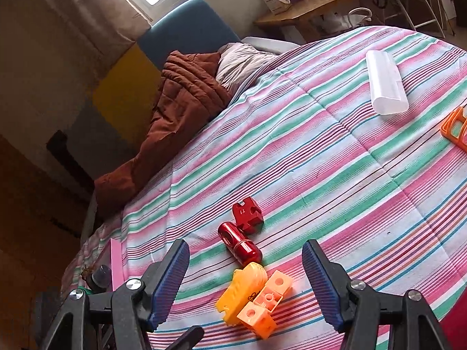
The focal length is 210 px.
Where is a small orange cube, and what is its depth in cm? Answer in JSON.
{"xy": [256, 318], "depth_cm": 15.0}
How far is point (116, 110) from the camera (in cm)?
86.2
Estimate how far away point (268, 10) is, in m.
0.927
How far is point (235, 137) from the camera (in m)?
0.391
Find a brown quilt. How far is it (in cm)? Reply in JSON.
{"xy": [191, 98], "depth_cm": 48.3}
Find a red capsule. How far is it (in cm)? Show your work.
Position in the image: (243, 248)
Endpoints: (230, 251), (247, 238)
Span in pixels = sqrt((247 - 230)**2 + (251 - 238)**2) = 21 px
Actual span ~ 2.4 cm
Depth = focal length * actual span / span in pixels = 210 * 2.4 / 21 = 24.0 cm
